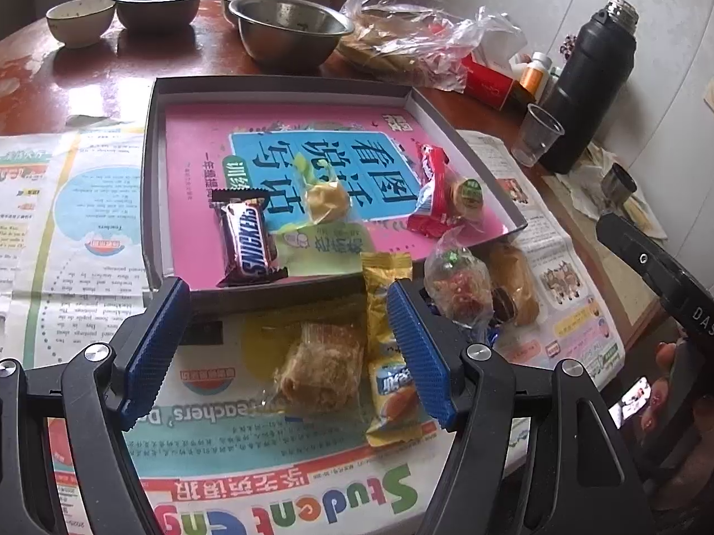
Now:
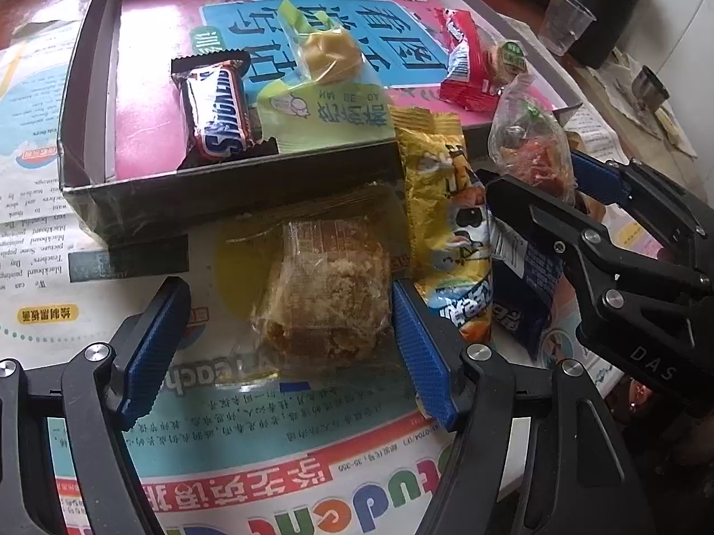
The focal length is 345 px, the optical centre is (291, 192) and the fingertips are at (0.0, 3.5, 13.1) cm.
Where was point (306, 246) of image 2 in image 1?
[314, 339]
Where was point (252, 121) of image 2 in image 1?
[272, 252]
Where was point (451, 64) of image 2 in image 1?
[419, 199]
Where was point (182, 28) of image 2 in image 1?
[216, 155]
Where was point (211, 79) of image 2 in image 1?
[244, 216]
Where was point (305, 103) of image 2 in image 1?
[306, 237]
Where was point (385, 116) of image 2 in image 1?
[361, 247]
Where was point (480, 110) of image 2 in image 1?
[437, 236]
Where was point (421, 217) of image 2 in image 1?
[374, 322]
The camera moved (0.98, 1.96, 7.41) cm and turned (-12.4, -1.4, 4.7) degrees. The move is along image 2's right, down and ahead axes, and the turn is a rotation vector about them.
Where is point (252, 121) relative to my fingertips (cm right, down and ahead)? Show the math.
In image 1: (272, 252)
Lens distortion: small
Corrected for the turn = (272, 252) rotated by (12.4, 1.4, -4.7) degrees = (283, 178)
Disparity in y = 178 - 121 = 57 px
Pixels from centre = 178 - 192 = -14 px
Depth = (focal length * move down - pixels from centre * move ahead) / disparity = (345 * 1.96 - (-14) * 7.41) / 57 = (676.2 - (-103.74)) / 57 = 779.94 / 57 = 13.7 cm
Right of the camera = (x - centre x) * depth / focal length = (252 - 291) * 13.7 / 345 = -1.5 cm
Down from the camera = (y - centre y) * depth / focal length = (121 - 192) * 13.7 / 345 = -2.8 cm
From the fingertips = (right, down, depth) - fingertips = (-1.5, -2.8, 13.7) - (0.0, 3.5, 13.1) = (-1.5, -6.3, 0.6) cm
Would the fingertips close on that exact spot? no
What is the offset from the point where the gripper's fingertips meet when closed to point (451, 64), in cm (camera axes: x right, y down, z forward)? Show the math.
In image 1: (419, 199)
Lens distortion: too large to triangulate
Depth ~ 18.7 cm
Right of the camera ~ 9.9 cm
Down from the camera ~ -8.0 cm
From the fingertips = (right, down, depth) - fingertips = (9.9, -8.0, 18.7) - (0.0, 3.5, 13.1) = (9.9, -11.5, 5.6) cm
Would the fingertips close on that exact spot? no
